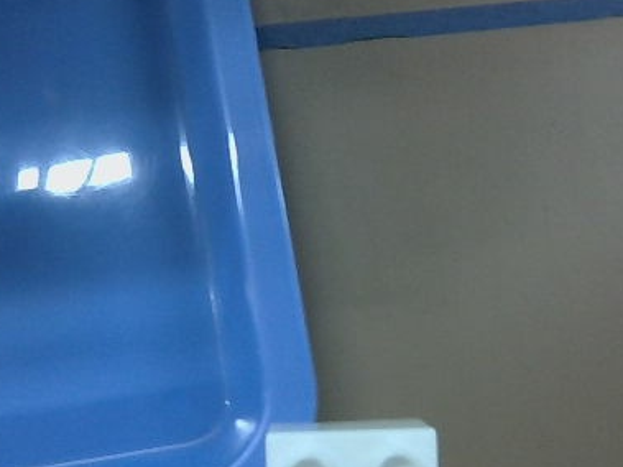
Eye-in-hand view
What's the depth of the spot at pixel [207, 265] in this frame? 240 millimeters.
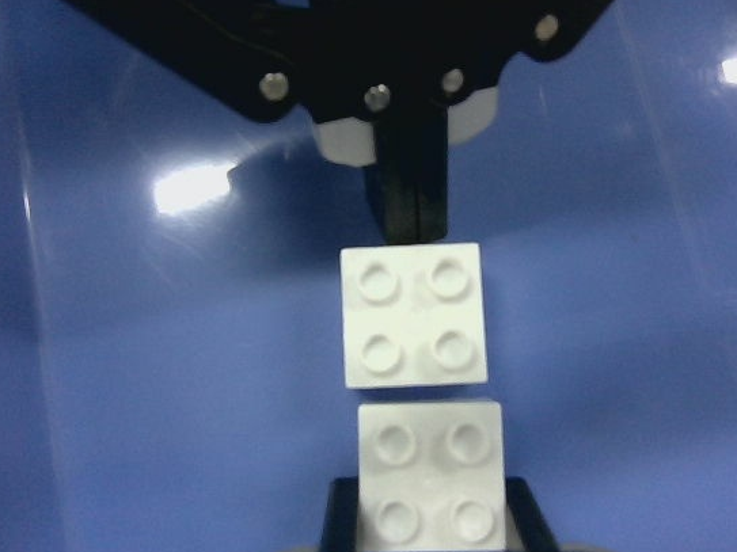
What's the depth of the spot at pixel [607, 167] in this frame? 162 millimeters.
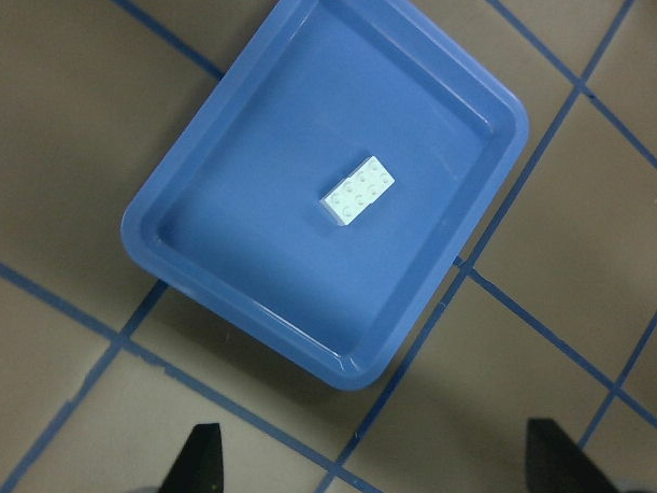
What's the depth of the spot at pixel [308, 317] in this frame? 467 millimeters.
